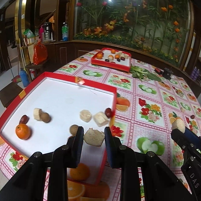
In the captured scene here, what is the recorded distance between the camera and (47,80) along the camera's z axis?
0.925 feet

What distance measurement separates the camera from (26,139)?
136 mm

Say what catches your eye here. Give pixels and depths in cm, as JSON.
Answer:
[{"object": "white floor", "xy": [58, 99], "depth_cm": 23.1}]

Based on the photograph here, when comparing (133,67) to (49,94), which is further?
(133,67)

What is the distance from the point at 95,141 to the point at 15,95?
84.3 cm

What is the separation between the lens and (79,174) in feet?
0.338

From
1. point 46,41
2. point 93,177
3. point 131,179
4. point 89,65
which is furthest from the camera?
point 46,41

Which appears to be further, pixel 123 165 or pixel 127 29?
pixel 127 29

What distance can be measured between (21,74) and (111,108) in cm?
171.2

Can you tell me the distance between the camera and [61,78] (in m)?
0.281

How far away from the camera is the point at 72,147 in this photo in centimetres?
7.9

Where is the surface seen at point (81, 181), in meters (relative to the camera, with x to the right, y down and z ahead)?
(-0.026, 0.125, 0.107)

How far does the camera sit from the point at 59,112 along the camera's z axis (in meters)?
0.200

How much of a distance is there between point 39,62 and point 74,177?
139.1 cm

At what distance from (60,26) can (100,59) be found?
1120 millimetres

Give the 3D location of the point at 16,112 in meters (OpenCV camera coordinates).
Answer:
(-0.215, 0.027, 0.173)

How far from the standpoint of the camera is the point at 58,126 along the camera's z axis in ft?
0.578

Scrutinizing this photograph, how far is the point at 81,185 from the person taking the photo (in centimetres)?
10.1
